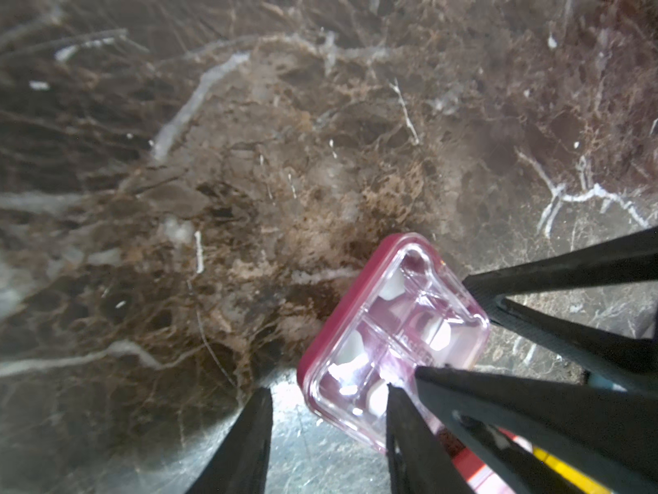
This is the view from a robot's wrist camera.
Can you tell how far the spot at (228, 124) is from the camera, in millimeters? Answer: That's 87 mm.
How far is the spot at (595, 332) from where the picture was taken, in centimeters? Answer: It's about 11.1 cm away.
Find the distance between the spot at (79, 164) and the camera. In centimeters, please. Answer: 7.3 cm.
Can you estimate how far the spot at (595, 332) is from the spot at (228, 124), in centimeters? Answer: roughly 15.6 cm
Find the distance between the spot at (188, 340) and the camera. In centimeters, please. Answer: Close to 8.9 cm.
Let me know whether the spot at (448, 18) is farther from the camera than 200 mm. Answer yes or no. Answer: no
